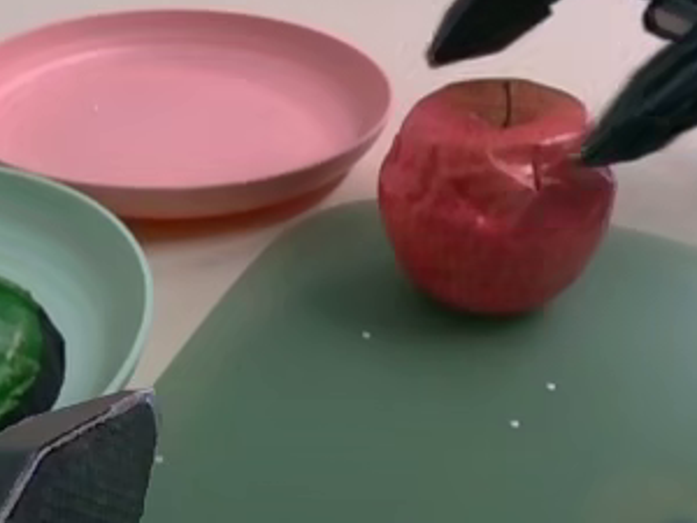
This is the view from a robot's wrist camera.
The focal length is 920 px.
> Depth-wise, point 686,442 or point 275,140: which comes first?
Point 686,442.
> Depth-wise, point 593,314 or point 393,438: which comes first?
Point 393,438.
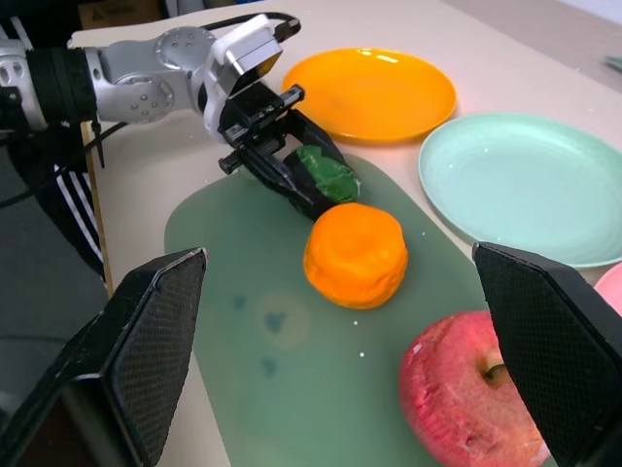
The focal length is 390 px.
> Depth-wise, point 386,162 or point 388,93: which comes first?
Point 386,162.
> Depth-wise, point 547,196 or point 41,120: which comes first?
Point 41,120.
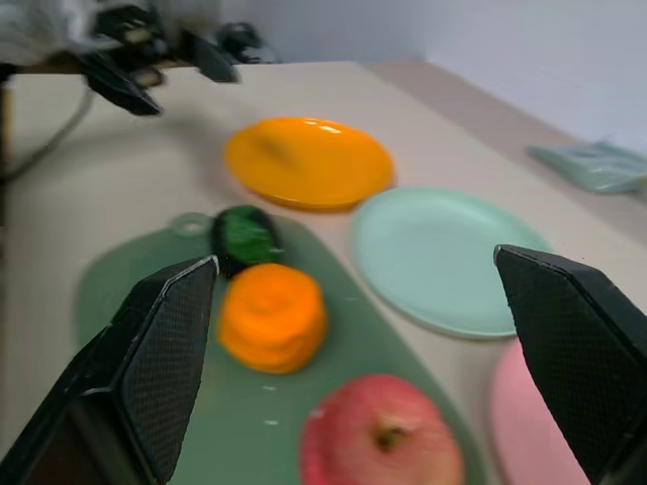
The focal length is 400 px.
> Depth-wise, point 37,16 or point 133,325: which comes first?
Point 133,325.
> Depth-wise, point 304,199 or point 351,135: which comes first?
Point 304,199.
